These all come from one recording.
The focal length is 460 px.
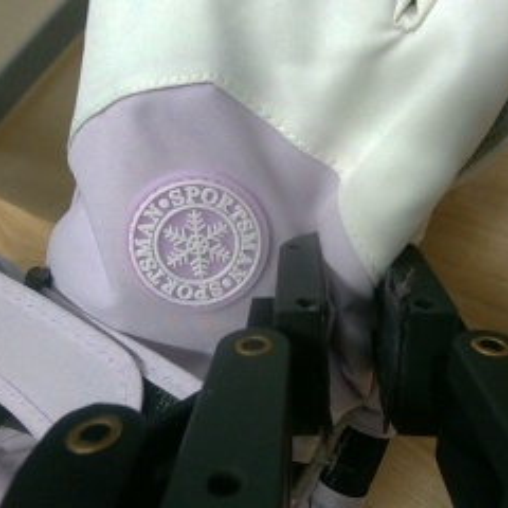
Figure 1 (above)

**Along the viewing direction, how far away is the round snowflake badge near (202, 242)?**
94 millimeters

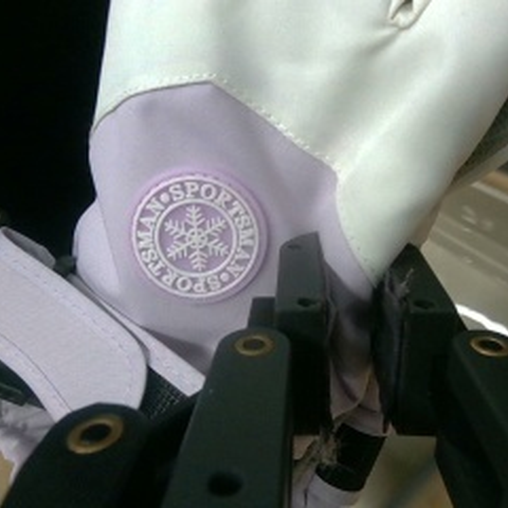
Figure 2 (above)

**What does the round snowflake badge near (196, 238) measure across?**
27 millimeters

